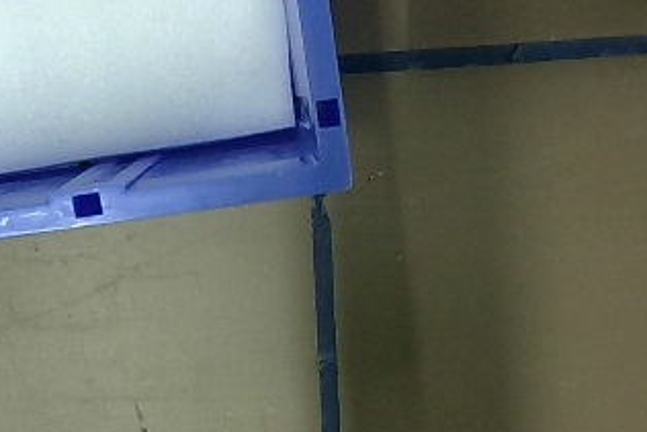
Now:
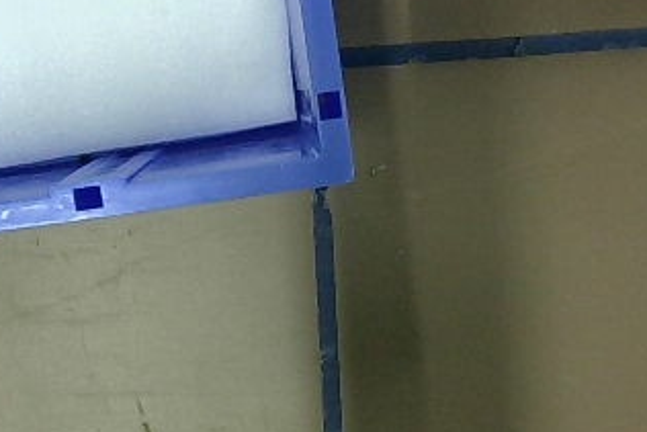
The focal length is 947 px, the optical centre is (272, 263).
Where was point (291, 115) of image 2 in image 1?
[290, 122]
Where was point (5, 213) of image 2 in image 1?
[4, 220]
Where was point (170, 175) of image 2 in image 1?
[169, 181]
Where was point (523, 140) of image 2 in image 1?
[521, 146]
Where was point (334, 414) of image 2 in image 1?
[333, 419]
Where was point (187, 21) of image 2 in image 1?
[186, 28]
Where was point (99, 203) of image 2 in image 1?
[98, 210]
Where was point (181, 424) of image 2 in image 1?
[180, 429]
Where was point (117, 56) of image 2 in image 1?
[117, 62]
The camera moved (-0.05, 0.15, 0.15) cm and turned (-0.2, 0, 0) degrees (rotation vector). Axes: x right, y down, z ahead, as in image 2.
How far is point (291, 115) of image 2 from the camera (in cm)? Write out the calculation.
Match in image 1: (290, 122)
Lens distortion: small
With the camera's turn undone = (290, 122) rotated by (0.2, 0, 0) degrees = (290, 119)
Shift in y = 119 - 115 = 4 px, too small to triangulate
Depth ~ 46.6 cm
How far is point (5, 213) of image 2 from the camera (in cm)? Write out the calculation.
Match in image 1: (4, 220)
Lens distortion: small
With the camera's turn undone = (4, 220) rotated by (0.2, 0, 0) degrees = (4, 217)
Shift in y = 217 - 213 = 4 px, too small to triangulate
Depth ~ 37.4 cm
